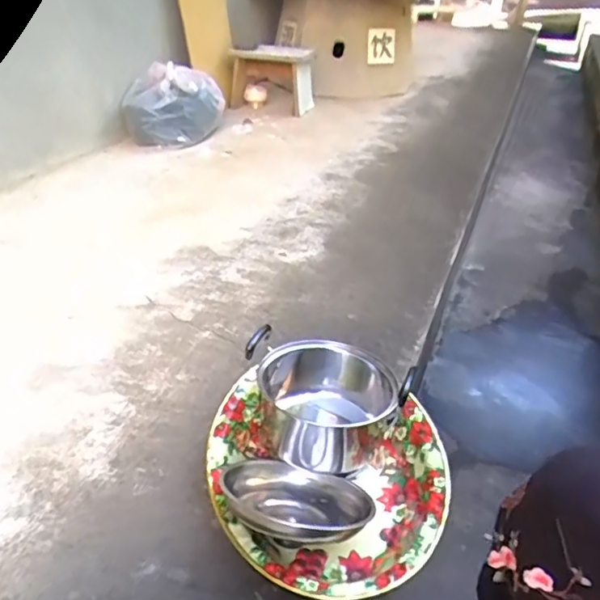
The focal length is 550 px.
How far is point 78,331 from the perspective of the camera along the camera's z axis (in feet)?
3.27

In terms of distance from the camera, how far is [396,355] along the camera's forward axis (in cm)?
98.6

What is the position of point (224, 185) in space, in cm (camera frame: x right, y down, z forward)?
(-21.5, -32.5, 154.9)

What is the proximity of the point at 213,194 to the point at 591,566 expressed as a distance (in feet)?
4.37

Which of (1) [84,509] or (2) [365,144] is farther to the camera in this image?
(2) [365,144]

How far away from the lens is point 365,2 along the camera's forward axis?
191.9 cm

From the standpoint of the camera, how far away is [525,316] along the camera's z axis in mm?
1334

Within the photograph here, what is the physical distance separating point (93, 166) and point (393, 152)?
0.97 m

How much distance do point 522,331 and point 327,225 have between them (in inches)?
20.87

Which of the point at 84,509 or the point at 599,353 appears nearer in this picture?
the point at 84,509

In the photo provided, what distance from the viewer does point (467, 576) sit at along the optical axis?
784 mm

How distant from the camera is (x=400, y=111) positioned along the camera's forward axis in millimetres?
2179

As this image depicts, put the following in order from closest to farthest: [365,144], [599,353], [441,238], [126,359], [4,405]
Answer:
1. [4,405]
2. [126,359]
3. [599,353]
4. [441,238]
5. [365,144]

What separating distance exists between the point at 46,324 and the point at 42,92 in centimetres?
90.1

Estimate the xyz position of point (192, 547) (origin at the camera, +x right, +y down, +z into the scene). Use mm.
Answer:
(-130, 299, 660)

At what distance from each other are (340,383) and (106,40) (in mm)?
1412

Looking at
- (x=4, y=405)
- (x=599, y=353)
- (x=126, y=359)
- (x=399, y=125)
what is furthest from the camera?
(x=399, y=125)

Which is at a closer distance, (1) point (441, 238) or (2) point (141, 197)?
(1) point (441, 238)

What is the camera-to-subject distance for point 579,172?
2128 mm

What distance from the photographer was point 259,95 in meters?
2.07

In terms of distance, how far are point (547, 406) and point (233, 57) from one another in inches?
62.87

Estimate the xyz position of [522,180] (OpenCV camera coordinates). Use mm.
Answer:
(840, -450, 2056)

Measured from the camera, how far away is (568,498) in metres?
0.33
